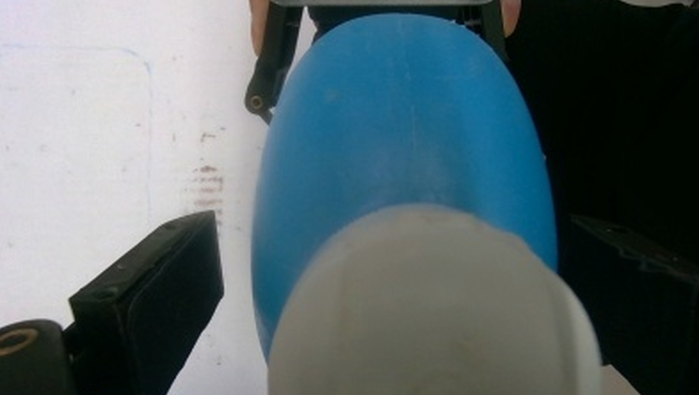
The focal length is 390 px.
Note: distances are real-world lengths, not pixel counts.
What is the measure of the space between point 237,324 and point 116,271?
361mm

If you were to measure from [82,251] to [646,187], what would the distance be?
0.58 metres

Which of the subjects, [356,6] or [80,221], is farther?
[80,221]

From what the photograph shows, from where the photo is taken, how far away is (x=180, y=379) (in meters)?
0.41

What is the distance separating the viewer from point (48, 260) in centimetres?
40.3

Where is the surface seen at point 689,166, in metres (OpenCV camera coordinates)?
(0.311, -0.029, 0.353)

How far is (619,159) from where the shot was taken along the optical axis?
398mm

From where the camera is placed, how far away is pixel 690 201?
0.35m

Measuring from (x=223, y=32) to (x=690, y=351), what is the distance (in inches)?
16.57

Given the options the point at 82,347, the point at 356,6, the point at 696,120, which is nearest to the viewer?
the point at 82,347

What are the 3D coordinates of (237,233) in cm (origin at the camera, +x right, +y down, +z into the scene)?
(-11.6, 3.8, 39.7)

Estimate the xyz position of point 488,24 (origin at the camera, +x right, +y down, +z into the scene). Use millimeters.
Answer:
(50, -62, 139)

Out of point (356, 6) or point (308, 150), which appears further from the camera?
point (356, 6)

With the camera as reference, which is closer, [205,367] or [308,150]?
[308,150]

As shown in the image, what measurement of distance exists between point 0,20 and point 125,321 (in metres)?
0.50

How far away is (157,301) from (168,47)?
1.294ft

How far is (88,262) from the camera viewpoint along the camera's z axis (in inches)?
15.83

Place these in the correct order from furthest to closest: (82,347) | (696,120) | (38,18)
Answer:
(38,18) > (696,120) > (82,347)

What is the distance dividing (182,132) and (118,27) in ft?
0.41

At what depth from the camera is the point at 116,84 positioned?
0.39 meters

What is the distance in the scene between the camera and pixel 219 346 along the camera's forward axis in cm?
40.3

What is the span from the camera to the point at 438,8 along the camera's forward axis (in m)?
0.14

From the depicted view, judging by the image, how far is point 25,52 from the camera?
1.294 ft
